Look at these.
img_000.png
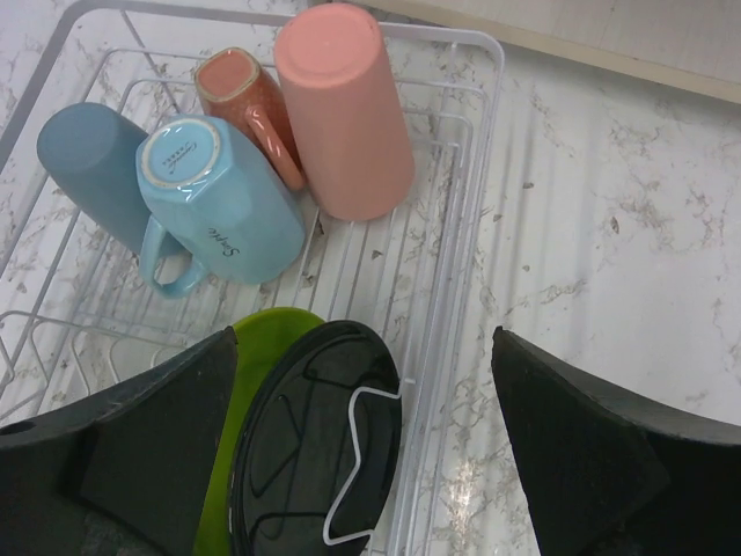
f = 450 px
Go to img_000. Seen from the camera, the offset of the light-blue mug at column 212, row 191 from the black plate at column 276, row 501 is 2 in to the left, 6 in up and 1 in forward.
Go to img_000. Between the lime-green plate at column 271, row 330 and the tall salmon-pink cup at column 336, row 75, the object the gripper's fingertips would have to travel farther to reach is the tall salmon-pink cup.
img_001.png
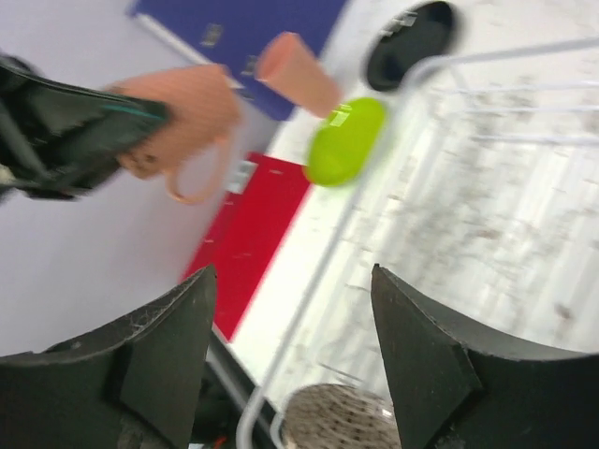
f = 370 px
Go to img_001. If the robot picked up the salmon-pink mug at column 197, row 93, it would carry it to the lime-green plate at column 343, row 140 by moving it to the right in the frame.
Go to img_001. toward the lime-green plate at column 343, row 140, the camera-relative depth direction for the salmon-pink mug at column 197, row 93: farther
